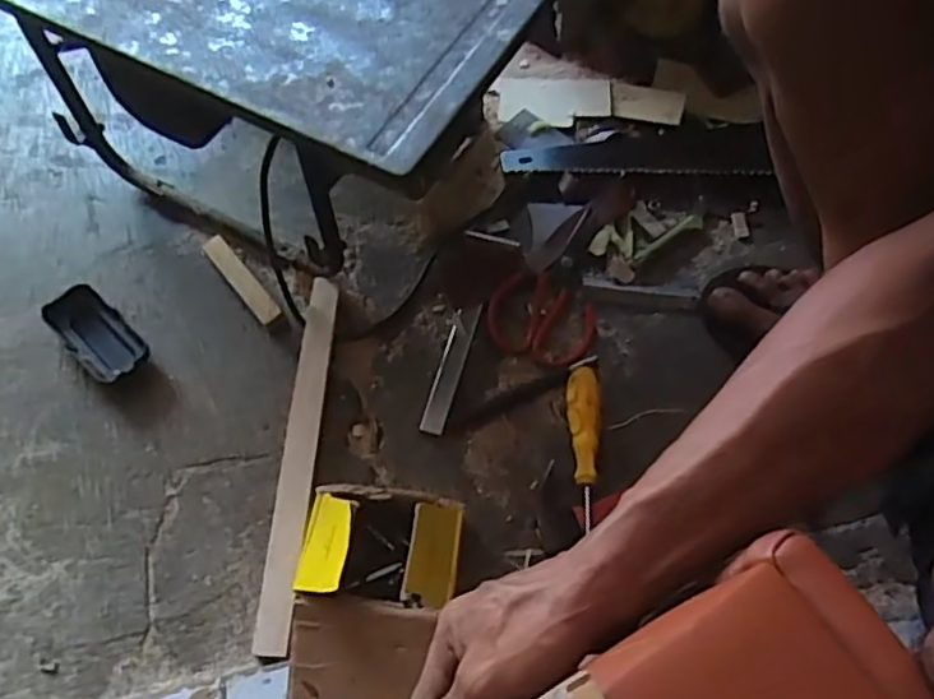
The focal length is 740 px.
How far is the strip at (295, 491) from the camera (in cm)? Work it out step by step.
Edge pixels: (323, 280), (268, 659)
Physical span ≈ 32.7 cm
Apparent span = √((323 - 268)² + (659 - 280)²) = 383 px
Depth = focal length · physical span / apparent span = 740 · 32.7 / 383 = 63.2 cm
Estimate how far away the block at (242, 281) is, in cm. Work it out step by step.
Edge pixels: (208, 239), (274, 322)
Physical span ≈ 10.1 cm
Apparent span = √((274 - 208)² + (322 - 239)²) = 106 px
Depth = focal length · physical span / apparent span = 740 · 10.1 / 106 = 70.5 cm
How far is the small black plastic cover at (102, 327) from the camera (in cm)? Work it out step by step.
Edge pixels: (62, 294), (128, 373)
Physical span ≈ 9.6 cm
Apparent span = √((128 - 62)² + (373 - 294)²) = 103 px
Depth = focal length · physical span / apparent span = 740 · 9.6 / 103 = 69.0 cm
